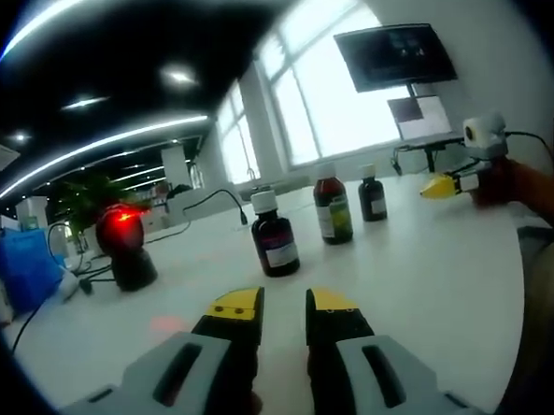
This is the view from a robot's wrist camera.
Estimate the camera's range to the surface at <285, 126>. (Unit: inches) Leave out the unit.
88.7
Estimate the camera's range to the surface at <141, 277>. (Unit: inches) Leave out the unit.
9.8
Estimate the camera's range to the surface at <304, 141>. (Unit: inches) Leave out the unit.
81.5
Estimate the camera's range to the surface at <404, 107>. (Unit: inches) Leave out the unit.
28.8
Estimate the camera's range to the surface at <190, 74>. (Unit: inches) Leave out the unit.
90.2
Estimate the camera's range to the surface at <391, 305>. (Unit: inches) Leave out the unit.
4.8
Guess how far the surface at <190, 317> is from the lens. (Unit: inches) Leave out the unit.
6.6
Estimate how far the surface at <190, 74> lies from the surface at <285, 126> in the physical scene. (Unit: inches) Leave out the unit.
69.3
